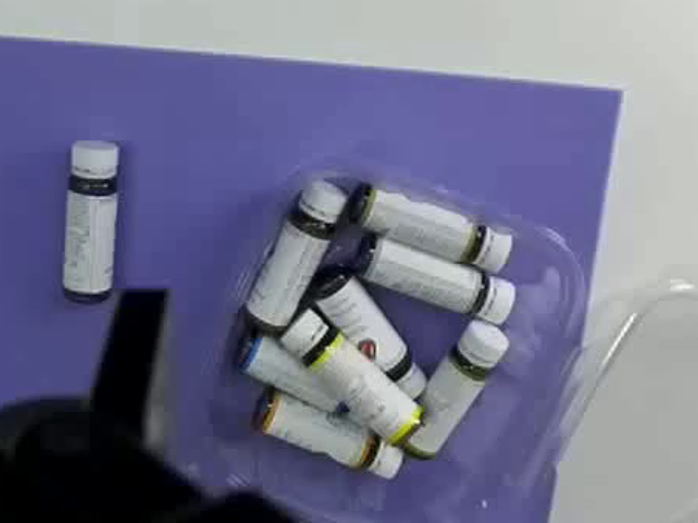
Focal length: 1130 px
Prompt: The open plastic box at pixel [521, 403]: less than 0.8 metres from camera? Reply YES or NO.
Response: YES

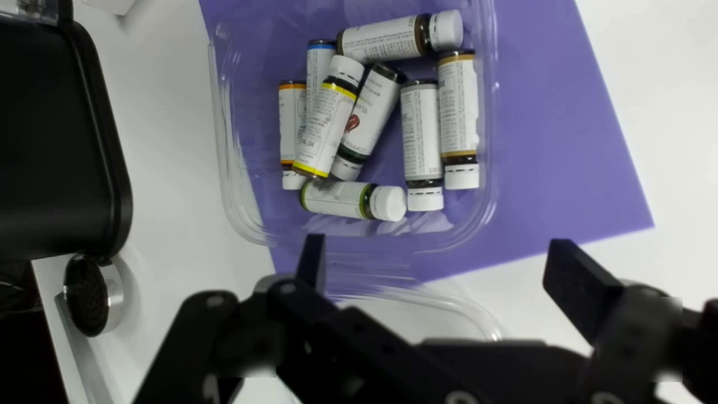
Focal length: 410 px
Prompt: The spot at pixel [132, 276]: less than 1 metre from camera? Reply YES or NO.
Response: YES

